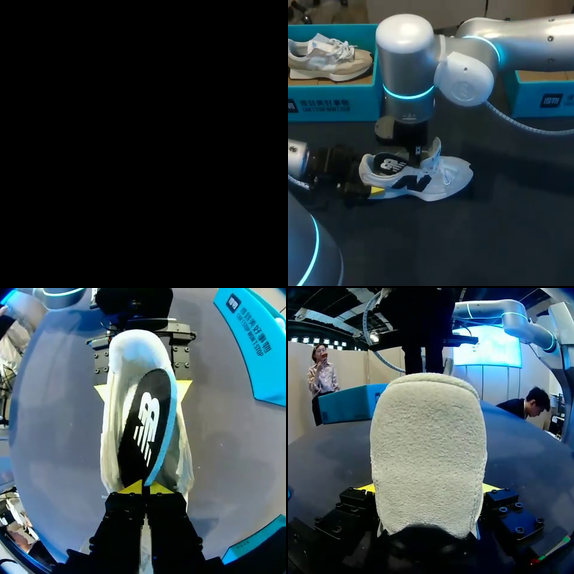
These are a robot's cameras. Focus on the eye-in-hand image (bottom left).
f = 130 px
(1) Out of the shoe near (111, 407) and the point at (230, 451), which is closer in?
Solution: The shoe near (111, 407)
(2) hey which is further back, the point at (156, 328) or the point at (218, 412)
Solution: The point at (218, 412)
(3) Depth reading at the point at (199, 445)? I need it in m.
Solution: About 0.186 metres
